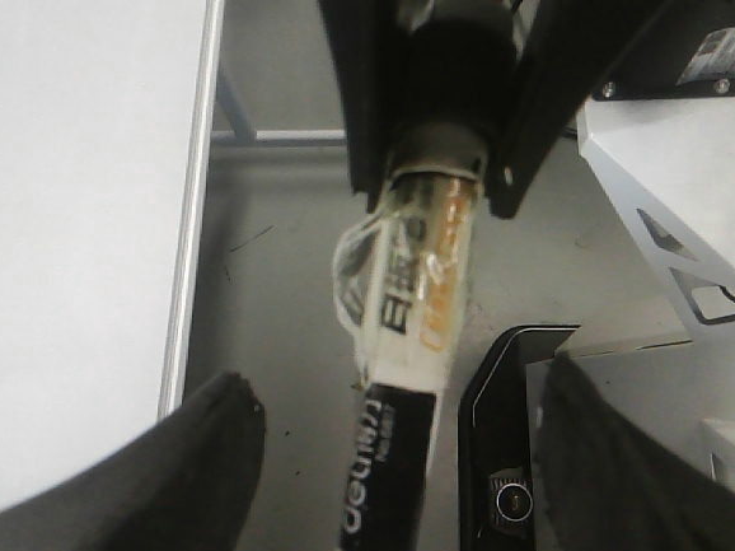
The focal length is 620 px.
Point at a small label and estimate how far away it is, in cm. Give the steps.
Position in the image: (387, 474)
Endpoints: (350, 468), (424, 480)
Size in pixels = √((424 - 350)² + (480 - 468)²) = 75 px
True size ≈ 1.3 cm
Distance from the camera = focal length × true size / size in pixels = 620 × 1.3 / 75 = 10.7 cm
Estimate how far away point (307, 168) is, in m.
1.227
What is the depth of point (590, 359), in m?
0.728
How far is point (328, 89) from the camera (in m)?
1.278
